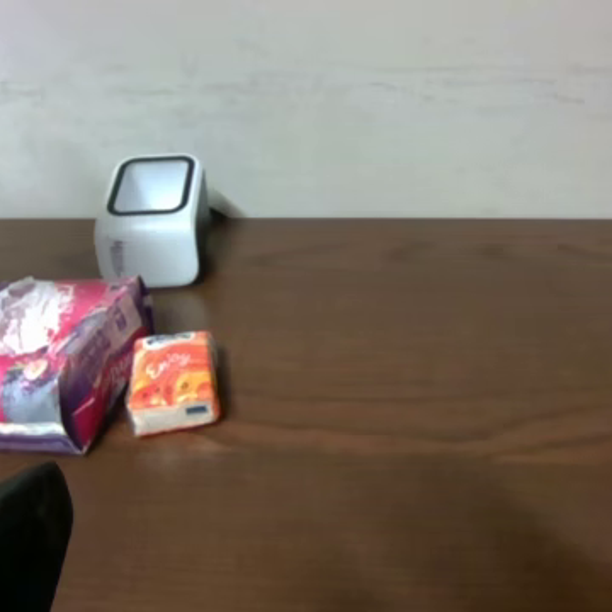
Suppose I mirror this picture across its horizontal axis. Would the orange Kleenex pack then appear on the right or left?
left
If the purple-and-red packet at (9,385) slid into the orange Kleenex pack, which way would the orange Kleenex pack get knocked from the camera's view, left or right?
right
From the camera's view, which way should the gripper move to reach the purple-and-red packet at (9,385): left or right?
left
